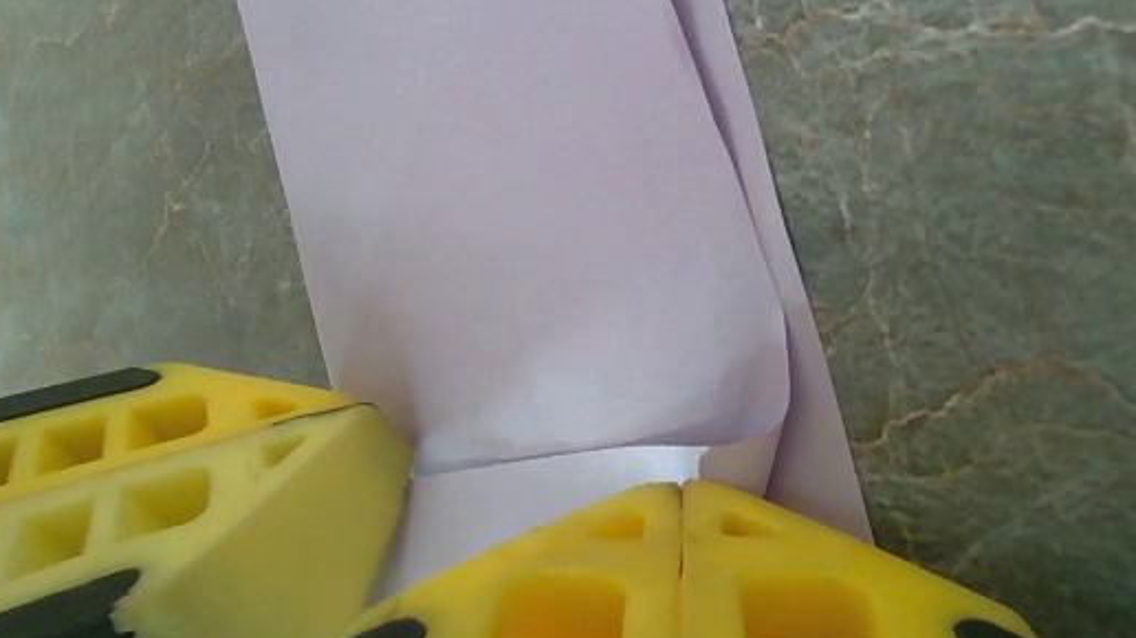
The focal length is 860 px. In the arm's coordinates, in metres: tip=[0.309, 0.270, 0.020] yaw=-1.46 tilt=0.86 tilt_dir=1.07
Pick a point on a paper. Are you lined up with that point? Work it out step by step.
Paper: pixel (549, 262)
Where the gripper would land if lowered vertically: (708, 518)
Offset right in the picture ≈ -0.026 m
Offset up in the picture ≈ 0.027 m
Picture right, in the arm's axes = (cos(yaw), sin(yaw)) = (cos(-1.46), sin(-1.46)) = (0.111, -0.994)
Picture up, in the arm's axes = (-sin(yaw), cos(yaw)) = (0.994, 0.111)
Move = offset right * picture right + offset up * picture up = -0.026 * (0.111, -0.994) + 0.027 * (0.994, 0.111) = (0.024, 0.029) m
Goal = tip + move = (0.309, 0.270) + (0.024, 0.029) = (0.333, 0.299) m
Distance to move = sqrt(0.024^2 + 0.029^2) = 0.038 m
Lined up (within 0.02 m)? 0.038 >= 0.02, so no
